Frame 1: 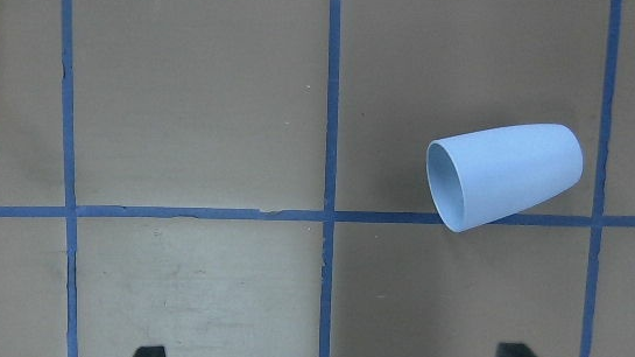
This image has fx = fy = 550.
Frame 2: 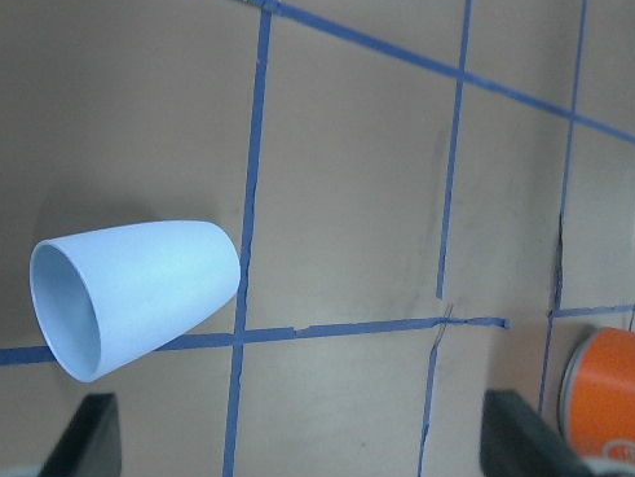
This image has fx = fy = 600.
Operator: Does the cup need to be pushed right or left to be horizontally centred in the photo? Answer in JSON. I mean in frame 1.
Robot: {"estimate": "left"}
